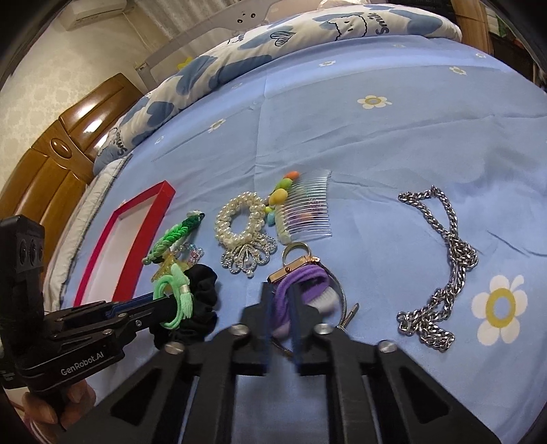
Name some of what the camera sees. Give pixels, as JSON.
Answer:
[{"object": "silver chain necklace", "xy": [465, 255]}, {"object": "purple elastic hair band", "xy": [303, 278]}]

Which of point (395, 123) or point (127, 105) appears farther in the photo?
point (127, 105)

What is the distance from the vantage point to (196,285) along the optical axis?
0.156 meters

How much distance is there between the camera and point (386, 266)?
0.416ft

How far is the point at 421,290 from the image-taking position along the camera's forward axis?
10.6cm

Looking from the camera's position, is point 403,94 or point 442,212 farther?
point 403,94

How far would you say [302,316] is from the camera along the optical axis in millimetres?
92

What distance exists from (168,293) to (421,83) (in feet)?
1.546

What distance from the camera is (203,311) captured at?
14.1cm

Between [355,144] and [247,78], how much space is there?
0.637 m

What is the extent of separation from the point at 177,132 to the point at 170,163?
218mm

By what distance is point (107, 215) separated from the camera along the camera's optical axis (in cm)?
46.4

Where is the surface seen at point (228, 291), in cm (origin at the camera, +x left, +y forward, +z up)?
(4.1, 16.6, -4.7)

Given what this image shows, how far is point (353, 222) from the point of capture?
0.156 metres

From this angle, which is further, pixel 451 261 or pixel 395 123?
pixel 395 123

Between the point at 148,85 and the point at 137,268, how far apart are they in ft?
6.026

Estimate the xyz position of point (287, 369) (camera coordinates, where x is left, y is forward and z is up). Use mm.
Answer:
(-6, 113, -84)

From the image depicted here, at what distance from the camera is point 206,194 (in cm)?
26.6
